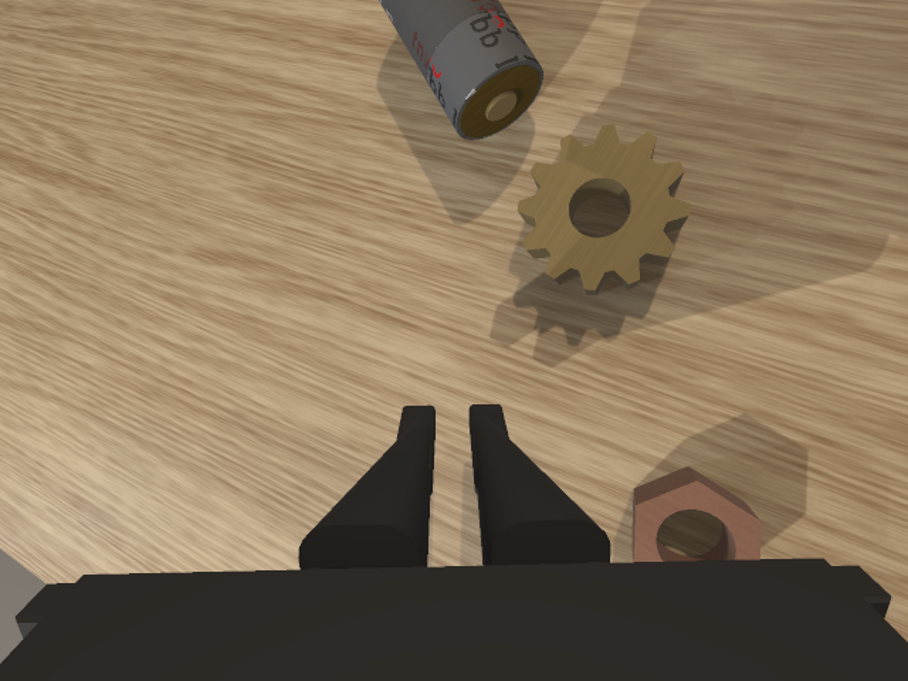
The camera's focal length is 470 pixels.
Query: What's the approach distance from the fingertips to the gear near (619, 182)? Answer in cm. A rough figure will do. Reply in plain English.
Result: 1 cm ahead.
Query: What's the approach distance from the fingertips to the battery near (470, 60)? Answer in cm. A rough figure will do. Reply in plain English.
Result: 2 cm ahead.
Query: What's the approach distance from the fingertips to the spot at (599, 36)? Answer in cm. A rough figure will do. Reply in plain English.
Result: 4 cm ahead.
